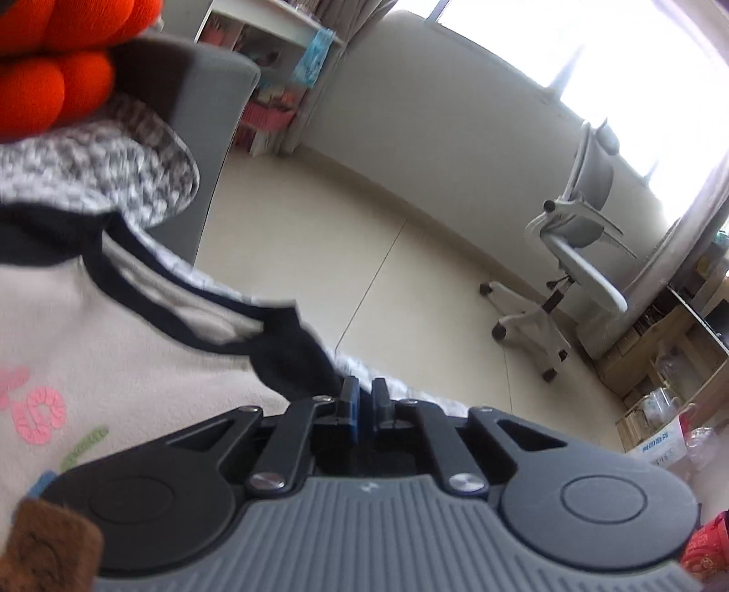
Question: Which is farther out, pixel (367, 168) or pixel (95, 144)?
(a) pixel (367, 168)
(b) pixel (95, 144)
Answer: (a) pixel (367, 168)

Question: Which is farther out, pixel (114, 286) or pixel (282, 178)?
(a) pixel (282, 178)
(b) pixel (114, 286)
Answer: (a) pixel (282, 178)

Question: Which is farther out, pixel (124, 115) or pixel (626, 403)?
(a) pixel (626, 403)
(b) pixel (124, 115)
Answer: (a) pixel (626, 403)

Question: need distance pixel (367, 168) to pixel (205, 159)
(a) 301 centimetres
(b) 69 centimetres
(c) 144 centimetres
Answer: (c) 144 centimetres

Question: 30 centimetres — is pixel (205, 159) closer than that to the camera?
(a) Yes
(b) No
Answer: (b) No

